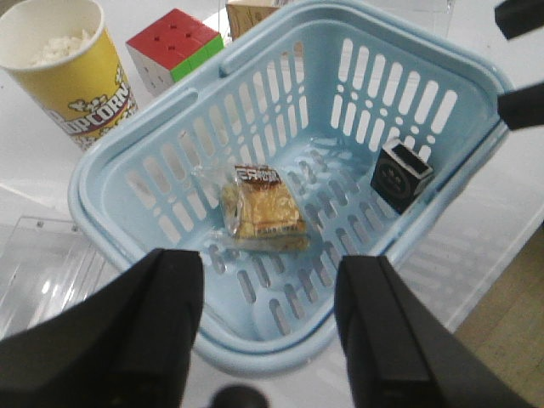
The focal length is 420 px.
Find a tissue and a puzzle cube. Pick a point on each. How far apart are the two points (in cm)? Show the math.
Tissue: at (401, 176), depth ≈ 42.4 cm
Puzzle cube: at (174, 47), depth ≈ 52.7 cm
Gap in the image plane ≈ 30.3 cm
Depth gap = 52.7 - 42.4 = 10.3 cm
Distance = √(gap in the image plane² + depth gap²) = √(30.3² + 10.3²) = 32.0 cm
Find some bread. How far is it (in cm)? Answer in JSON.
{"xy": [262, 210], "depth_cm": 41.8}
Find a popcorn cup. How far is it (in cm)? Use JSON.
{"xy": [67, 69], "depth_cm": 40.7}
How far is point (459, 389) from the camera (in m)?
0.07
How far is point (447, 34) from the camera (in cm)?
62.9
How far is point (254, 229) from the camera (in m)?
0.40
